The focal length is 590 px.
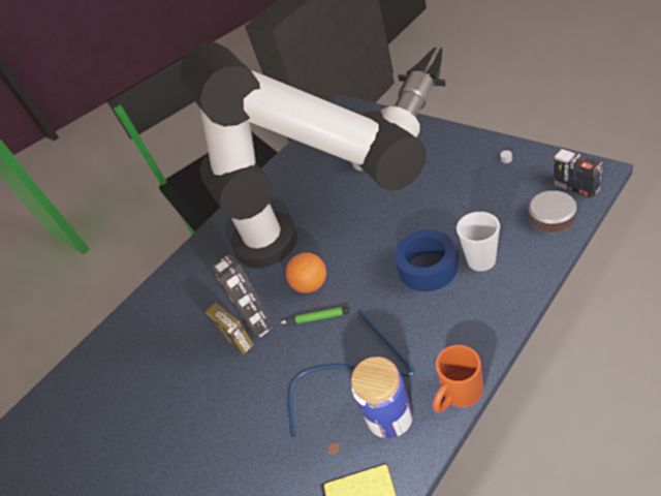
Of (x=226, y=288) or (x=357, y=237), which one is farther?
(x=357, y=237)

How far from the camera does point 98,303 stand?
8.638 feet

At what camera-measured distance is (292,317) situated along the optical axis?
44.17 inches

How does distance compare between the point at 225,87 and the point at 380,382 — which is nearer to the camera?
the point at 380,382

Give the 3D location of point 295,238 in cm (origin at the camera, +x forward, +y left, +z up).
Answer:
(126.2, 7.4, 2.1)

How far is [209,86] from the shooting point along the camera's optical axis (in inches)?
37.59

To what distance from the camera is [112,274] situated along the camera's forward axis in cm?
273.9

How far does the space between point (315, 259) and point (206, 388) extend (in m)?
0.310

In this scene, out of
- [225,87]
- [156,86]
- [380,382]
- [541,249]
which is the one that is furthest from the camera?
[156,86]

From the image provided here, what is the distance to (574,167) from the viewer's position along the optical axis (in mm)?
1123

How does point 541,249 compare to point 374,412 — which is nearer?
point 374,412

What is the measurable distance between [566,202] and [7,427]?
1.144m

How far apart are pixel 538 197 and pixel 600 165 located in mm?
123

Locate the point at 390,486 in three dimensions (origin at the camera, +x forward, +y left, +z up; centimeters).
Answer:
(84.6, -8.6, -34.0)

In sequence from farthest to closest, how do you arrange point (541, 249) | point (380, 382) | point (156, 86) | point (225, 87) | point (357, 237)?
point (156, 86) → point (357, 237) → point (541, 249) → point (225, 87) → point (380, 382)

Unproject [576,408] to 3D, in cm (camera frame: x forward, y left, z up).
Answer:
(179.6, -74.7, -48.7)

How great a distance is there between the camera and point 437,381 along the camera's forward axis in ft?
3.189

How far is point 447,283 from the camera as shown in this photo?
3.591 ft

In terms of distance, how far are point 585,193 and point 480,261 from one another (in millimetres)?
267

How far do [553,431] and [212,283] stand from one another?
45.35 inches

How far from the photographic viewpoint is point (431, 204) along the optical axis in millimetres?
1245

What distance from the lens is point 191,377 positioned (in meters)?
1.102

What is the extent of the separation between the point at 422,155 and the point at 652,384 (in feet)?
4.016
